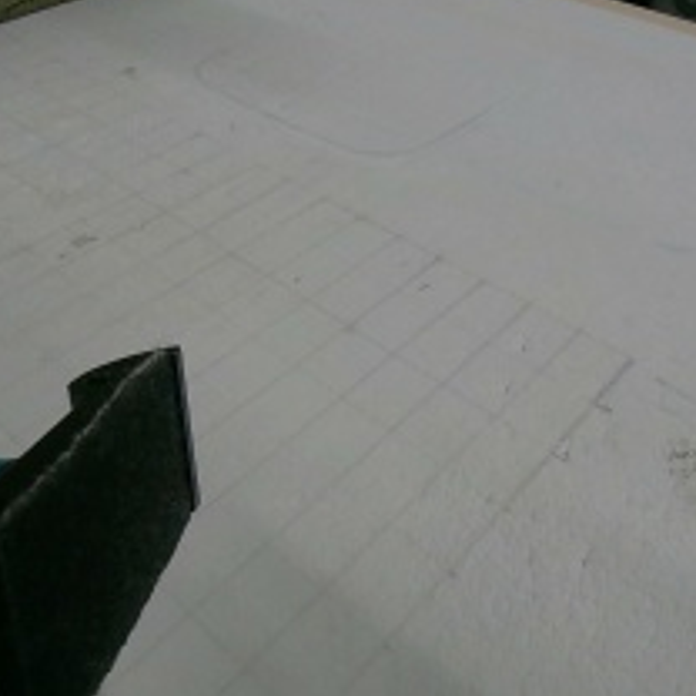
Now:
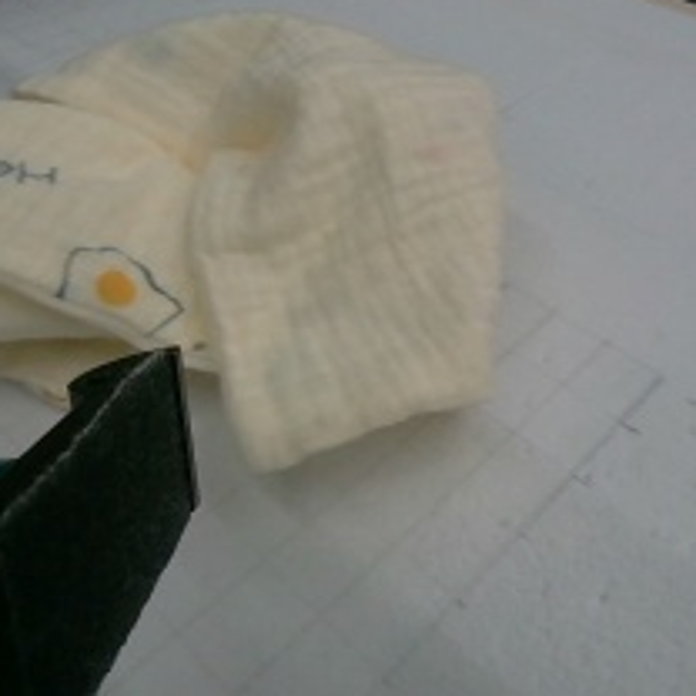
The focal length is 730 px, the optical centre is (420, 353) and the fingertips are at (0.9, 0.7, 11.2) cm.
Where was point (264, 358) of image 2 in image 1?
[252, 354]
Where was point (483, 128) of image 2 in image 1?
[454, 136]
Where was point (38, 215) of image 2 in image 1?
[24, 226]
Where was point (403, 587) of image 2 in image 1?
[399, 561]
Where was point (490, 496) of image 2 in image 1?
[475, 475]
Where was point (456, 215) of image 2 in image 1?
[430, 216]
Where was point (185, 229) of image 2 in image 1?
[167, 236]
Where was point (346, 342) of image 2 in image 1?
[330, 337]
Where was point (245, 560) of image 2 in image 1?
[249, 544]
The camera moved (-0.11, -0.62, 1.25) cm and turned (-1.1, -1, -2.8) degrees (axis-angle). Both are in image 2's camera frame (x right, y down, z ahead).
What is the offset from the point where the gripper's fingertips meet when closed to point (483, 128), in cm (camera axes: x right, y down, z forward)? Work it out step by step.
In image 1: (454, 136)
Lens distortion: small
Corrected for the turn = (454, 136) rotated by (1.1, 1, 2.8) degrees = (478, 123)
Disparity in x = 478 - 483 = -5 px, too small to triangulate
Depth ≈ 20.6 cm
Right of the camera = (x - centre x) × depth / focal length = (483 - 420) × 20.6 / 730 = 1.8 cm
Down from the camera = (y - centre y) × depth / focal length = (128 - 353) × 20.6 / 730 = -6.3 cm
Offset = (right, down, depth) - fingertips = (1.8, -6.3, 20.6) - (0.9, 0.7, 11.2) = (0.9, -7.0, 9.4) cm
Between the fingers? no
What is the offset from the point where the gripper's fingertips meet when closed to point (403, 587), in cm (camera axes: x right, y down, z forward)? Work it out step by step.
In image 1: (399, 561)
Lens distortion: small
Corrected for the turn = (399, 561) rotated by (1.1, 1, 2.8) degrees = (402, 545)
Disparity in y = 545 - 587 = -42 px
Pixels from centre = 545 - 353 = 192 px
Depth = (focal length × move down - pixels from centre × move ahead) / disparity = (730 × (-0.62) - 192 × 1.25) / (-42) = (-452.6 - 240) / (-42) = -692.6 / (-42) = 16.5 cm
Right of the camera = (x - centre x) × depth / focal length = (403 - 420) × 16.5 / 730 = -0.4 cm
Down from the camera = (y - centre y) × depth / focal length = (587 - 353) × 16.5 / 730 = 5.3 cm
Offset = (right, down, depth) - fingertips = (-0.4, 5.3, 16.5) - (0.9, 0.7, 11.2) = (-1.3, 4.6, 5.3) cm
Between the fingers? no
